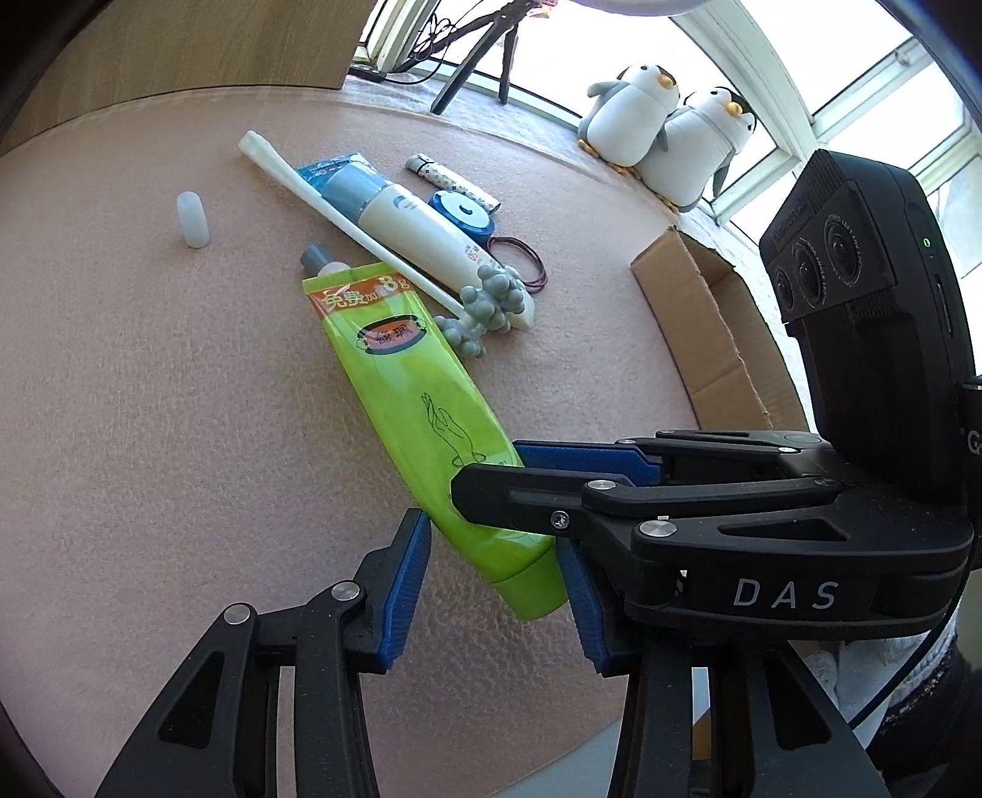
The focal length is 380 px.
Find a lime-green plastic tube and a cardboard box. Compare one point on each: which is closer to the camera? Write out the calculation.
Lime-green plastic tube: pixel (431, 417), depth ≈ 13.1 cm
Cardboard box: pixel (714, 328), depth ≈ 26.9 cm
Depths: 13.1 < 26.9
Answer: lime-green plastic tube
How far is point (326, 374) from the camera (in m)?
0.159
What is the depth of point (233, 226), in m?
0.158
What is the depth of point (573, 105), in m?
0.488
